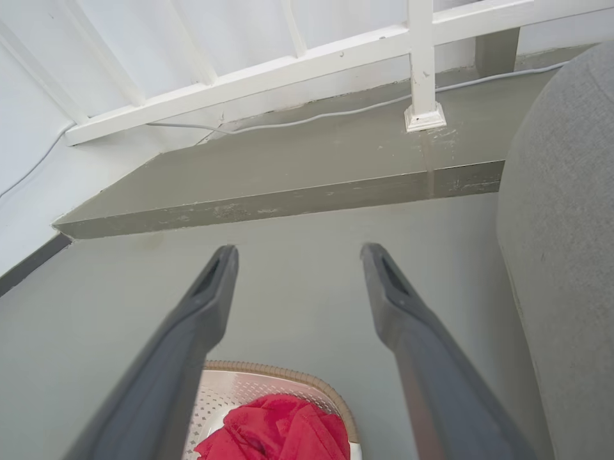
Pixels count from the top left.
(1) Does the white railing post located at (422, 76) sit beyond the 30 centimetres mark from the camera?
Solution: Yes
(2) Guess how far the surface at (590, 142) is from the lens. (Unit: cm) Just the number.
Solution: 21.8
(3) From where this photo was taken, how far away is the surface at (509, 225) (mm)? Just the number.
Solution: 350
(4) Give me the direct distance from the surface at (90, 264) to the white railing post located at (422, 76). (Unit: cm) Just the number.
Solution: 90.1
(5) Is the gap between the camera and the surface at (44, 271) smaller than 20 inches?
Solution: No
